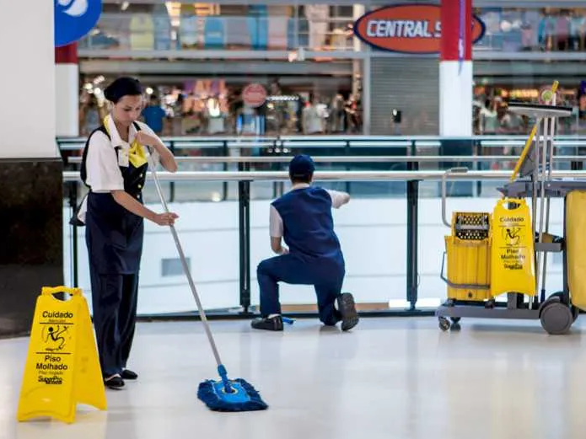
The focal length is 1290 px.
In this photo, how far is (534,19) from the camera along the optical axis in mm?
26828

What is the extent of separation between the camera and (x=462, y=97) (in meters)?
23.5

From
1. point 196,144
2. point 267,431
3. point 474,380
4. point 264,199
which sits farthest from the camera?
point 196,144

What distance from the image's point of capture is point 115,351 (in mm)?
6140

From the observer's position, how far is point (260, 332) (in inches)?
309

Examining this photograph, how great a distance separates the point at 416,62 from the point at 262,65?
319 cm

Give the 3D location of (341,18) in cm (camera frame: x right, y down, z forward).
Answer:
(99, -417, 2658)

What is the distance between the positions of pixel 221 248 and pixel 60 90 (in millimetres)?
15943

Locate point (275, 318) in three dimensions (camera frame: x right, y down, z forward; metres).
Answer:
(-0.11, 0.61, 7.90)

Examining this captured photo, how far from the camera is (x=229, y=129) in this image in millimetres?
26316

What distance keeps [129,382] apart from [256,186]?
2.99 m

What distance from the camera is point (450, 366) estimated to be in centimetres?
668

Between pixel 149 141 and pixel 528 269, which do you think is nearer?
pixel 149 141

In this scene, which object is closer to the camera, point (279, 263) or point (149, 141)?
point (149, 141)

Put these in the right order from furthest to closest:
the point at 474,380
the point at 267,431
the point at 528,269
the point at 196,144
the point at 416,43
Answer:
the point at 416,43, the point at 196,144, the point at 528,269, the point at 474,380, the point at 267,431

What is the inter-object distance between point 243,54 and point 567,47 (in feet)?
22.5

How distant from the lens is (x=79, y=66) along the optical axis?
84.7ft

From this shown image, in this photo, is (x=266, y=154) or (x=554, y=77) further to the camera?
(x=554, y=77)

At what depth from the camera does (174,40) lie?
26.0 m

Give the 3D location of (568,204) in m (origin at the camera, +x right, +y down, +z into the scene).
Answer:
(1.65, -0.09, 7.65)

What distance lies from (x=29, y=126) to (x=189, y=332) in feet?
5.15

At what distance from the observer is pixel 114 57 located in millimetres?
25720

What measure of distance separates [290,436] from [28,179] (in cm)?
309
